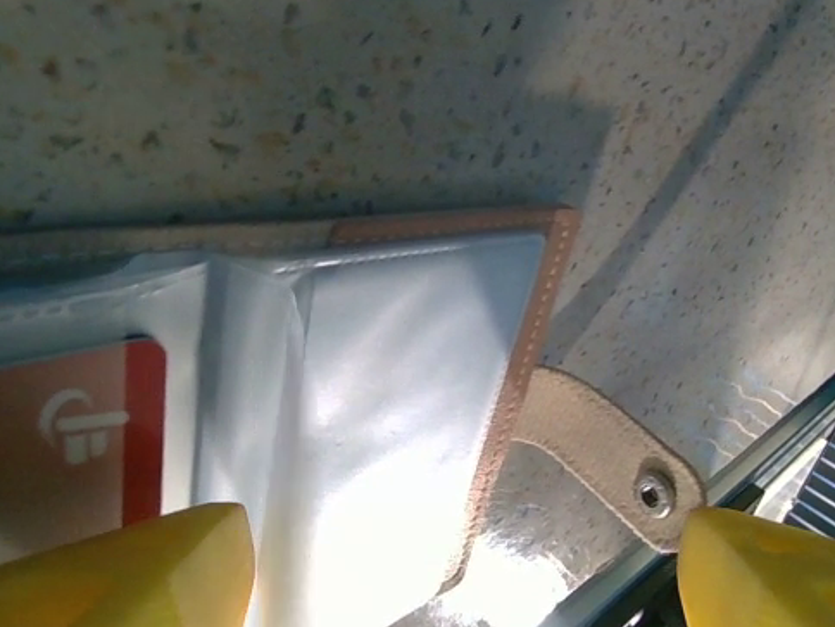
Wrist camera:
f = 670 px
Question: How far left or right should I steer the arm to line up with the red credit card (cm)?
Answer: left 4.8

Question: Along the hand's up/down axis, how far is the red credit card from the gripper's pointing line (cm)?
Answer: up 2.3

